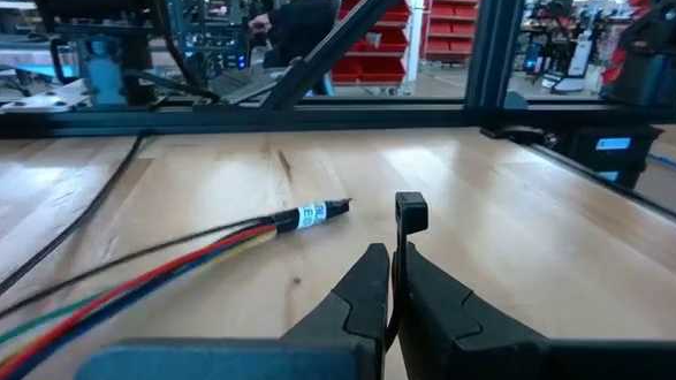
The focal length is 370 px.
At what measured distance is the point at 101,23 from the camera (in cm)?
30.4

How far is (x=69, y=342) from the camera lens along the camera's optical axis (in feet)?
0.412

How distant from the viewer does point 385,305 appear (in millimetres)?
68

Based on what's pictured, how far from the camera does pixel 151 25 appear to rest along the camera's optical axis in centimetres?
32.0

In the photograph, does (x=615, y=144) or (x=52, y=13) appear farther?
(x=615, y=144)

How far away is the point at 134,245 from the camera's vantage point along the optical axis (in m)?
0.180

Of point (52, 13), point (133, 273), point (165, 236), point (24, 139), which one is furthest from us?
point (24, 139)

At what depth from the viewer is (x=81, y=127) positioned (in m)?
0.328

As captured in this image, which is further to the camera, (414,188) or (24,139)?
(24,139)

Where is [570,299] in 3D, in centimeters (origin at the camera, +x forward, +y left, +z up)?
(15.1, -9.8, -4.6)

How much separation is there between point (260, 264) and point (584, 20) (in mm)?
4937

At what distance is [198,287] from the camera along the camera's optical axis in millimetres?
154

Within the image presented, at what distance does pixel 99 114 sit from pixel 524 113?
419 millimetres

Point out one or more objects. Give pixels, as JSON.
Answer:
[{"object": "multicoloured cables", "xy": [154, 275]}]

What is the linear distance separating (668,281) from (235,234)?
0.202 metres

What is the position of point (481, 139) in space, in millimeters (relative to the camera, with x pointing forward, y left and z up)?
(362, -142, 49)

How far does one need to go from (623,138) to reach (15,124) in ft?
2.041

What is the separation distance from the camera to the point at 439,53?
421.3 cm
